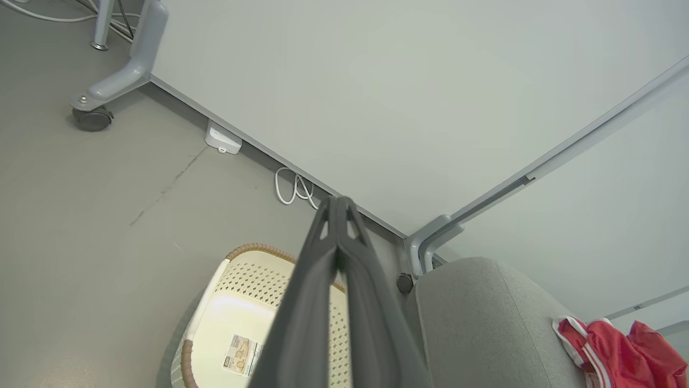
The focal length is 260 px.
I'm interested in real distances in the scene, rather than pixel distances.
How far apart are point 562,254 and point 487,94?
76.0 cm

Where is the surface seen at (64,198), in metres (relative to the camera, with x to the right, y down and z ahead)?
(-0.472, 0.022, 0.425)

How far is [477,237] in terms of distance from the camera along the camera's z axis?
0.943 m

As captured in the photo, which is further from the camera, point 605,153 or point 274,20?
point 605,153

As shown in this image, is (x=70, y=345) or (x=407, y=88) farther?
(x=407, y=88)

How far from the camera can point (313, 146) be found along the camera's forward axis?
2.395 feet

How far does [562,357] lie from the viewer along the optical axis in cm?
45.3

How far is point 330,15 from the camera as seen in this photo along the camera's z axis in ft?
1.751

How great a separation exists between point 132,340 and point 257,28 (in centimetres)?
60.8

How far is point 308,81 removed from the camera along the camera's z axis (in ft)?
2.035

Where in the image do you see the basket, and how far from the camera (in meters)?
[236,291], 0.498 meters

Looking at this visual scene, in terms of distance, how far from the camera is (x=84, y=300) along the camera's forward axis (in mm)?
367

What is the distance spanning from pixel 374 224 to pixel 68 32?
1.055 meters

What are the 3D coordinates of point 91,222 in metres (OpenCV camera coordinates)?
(-0.427, 0.063, 0.431)

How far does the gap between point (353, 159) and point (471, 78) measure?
13.74 inches

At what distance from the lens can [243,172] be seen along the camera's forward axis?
73.5 cm

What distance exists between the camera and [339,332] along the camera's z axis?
493 mm

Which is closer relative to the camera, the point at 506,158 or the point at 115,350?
the point at 115,350
